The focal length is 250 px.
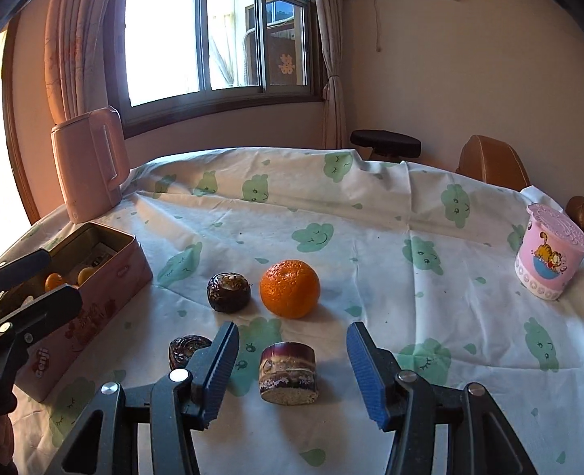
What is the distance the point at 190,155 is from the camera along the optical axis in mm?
430

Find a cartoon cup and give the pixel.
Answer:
(550,254)

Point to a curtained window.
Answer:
(216, 44)

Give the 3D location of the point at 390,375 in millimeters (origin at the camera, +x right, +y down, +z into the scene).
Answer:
(34, 46, 70)

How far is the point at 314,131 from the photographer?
6.922 feet

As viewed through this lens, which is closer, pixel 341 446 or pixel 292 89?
pixel 341 446

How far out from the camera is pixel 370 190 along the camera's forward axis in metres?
0.309

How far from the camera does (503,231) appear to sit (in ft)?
0.827

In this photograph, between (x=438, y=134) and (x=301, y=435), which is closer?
(x=301, y=435)

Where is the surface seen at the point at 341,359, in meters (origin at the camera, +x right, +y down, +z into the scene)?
(0.034, 0.081, 0.150)

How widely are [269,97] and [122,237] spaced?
67.33 inches

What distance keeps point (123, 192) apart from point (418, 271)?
0.566m

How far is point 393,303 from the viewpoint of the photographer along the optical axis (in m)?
0.189

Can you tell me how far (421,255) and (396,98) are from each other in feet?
7.534

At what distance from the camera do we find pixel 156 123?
1048 millimetres

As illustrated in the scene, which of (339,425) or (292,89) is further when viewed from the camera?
(292,89)

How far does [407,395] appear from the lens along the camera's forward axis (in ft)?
0.194

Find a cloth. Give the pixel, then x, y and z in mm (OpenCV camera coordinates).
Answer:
(369, 226), at (95, -15, 297)

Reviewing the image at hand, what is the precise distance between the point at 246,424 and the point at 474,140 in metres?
1.610

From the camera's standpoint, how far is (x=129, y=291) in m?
0.200
